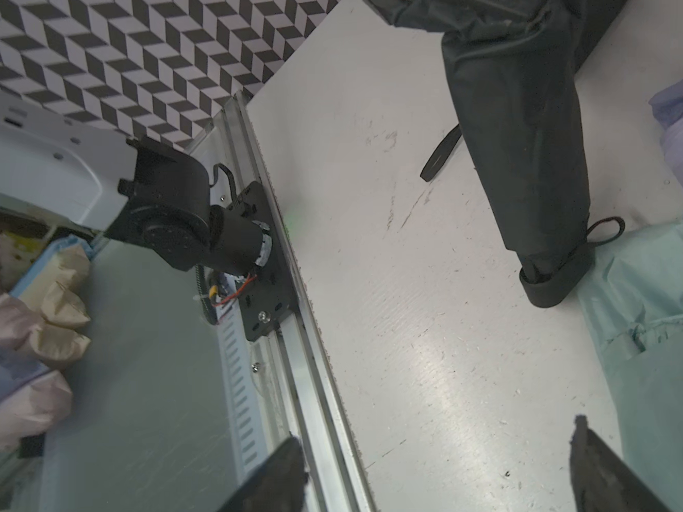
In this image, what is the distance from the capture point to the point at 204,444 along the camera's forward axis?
407 mm

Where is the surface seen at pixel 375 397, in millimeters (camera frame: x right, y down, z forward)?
(30, 110, 289)

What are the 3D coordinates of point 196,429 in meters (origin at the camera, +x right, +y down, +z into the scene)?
(-0.155, 0.180, 0.424)

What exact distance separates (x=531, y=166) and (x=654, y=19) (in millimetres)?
243

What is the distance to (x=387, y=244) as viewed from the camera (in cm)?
33.1

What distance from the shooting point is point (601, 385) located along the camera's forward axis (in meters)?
0.189

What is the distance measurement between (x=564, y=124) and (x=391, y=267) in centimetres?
20.7

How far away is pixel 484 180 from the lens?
15.6cm

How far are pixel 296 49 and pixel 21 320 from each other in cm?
57.6

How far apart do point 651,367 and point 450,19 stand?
0.575 feet

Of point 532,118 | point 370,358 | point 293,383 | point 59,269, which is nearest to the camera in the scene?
point 532,118

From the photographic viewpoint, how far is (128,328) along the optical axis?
596 mm

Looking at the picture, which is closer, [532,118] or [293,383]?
[532,118]

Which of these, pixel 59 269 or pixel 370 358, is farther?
pixel 59 269

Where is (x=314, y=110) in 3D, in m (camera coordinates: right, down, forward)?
(-0.031, -0.182, 0.475)

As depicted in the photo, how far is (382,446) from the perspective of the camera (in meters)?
0.272

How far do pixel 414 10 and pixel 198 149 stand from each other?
0.562 meters

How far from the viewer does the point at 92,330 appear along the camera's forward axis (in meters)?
0.666

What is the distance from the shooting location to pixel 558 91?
0.385ft

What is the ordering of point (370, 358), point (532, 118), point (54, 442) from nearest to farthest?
point (532, 118)
point (370, 358)
point (54, 442)

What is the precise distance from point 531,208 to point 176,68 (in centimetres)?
56.1

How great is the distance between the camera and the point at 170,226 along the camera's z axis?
308mm
